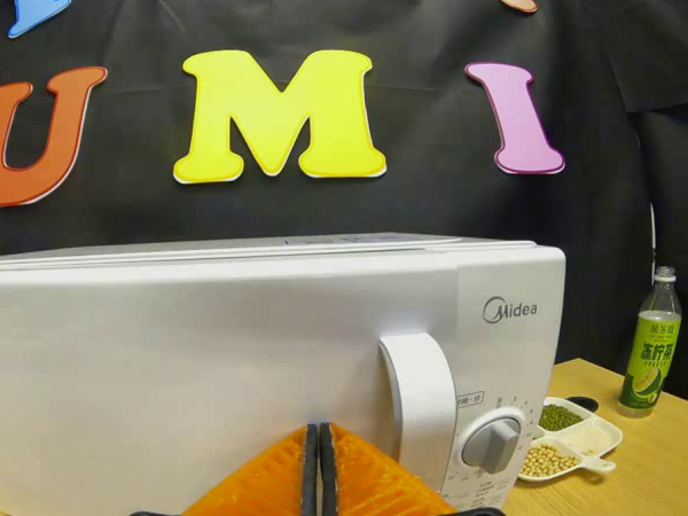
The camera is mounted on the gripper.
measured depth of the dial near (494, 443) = 0.152 meters
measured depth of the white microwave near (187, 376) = 0.126 meters
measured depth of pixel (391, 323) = 0.142 meters
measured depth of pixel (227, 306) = 0.128 meters
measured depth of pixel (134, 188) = 0.493 meters
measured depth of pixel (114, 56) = 0.474 meters
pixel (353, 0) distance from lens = 0.583 meters
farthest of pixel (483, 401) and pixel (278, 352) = Pixel (483, 401)
